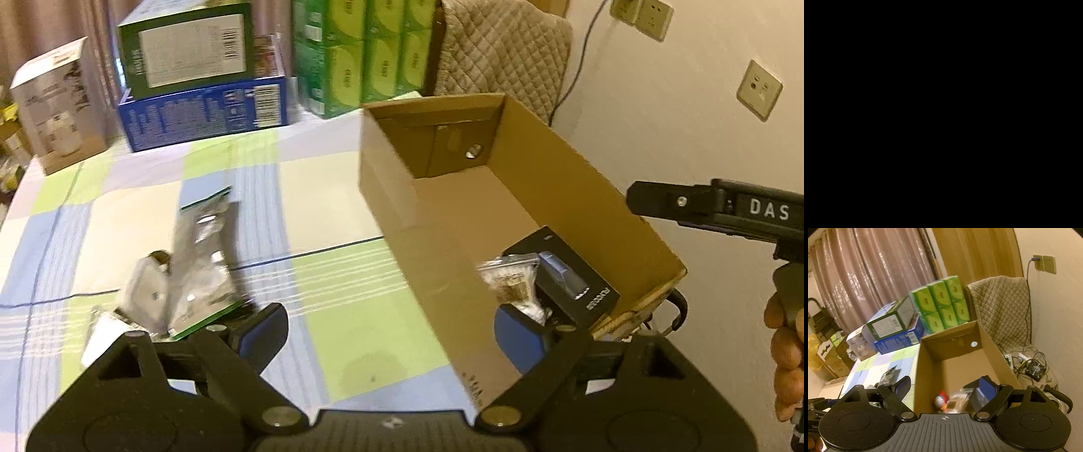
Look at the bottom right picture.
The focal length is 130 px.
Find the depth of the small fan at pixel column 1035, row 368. Maybe 25.1 inches.
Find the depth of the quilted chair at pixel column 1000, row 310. Maybe 28.5 inches.
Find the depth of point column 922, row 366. Maybe 15.0 inches.
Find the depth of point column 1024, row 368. Maybe 27.0 inches.
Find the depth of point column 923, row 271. Maybe 51.2 inches.
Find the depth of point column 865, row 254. Maybe 40.8 inches.
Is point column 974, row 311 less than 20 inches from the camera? no
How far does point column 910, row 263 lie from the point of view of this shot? It's 49.0 inches away.
